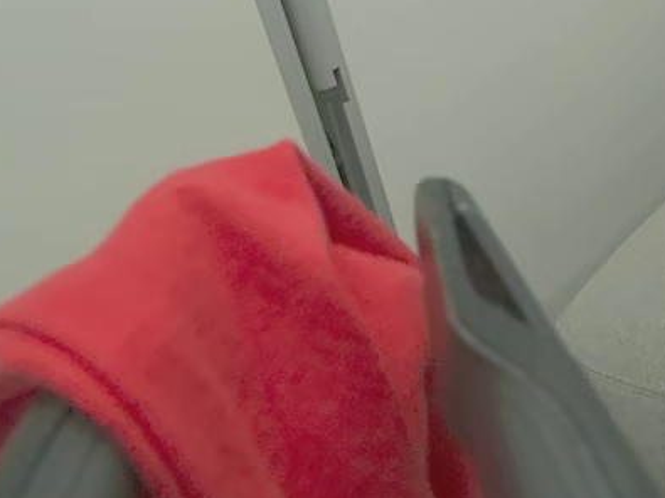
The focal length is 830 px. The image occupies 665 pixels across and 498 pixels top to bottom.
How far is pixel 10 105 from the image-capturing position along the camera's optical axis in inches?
22.38

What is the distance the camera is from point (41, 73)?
57.8 cm

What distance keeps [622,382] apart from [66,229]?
39.7cm

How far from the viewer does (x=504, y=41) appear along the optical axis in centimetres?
89.7

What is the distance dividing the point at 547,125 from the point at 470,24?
0.180 meters

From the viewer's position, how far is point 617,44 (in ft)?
3.404

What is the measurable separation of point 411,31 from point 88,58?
1.116 feet

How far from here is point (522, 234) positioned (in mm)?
962

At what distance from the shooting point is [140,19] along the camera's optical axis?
621mm

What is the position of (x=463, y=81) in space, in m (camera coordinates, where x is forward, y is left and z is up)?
(0.863, -0.142, 0.179)

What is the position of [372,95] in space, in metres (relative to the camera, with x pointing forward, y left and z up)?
(0.784, -0.040, 0.150)

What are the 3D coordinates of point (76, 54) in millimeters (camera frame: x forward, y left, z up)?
(592, 188, 143)

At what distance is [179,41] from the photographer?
2.116ft

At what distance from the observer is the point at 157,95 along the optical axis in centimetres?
64.1

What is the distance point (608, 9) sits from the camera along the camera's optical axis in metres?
1.017
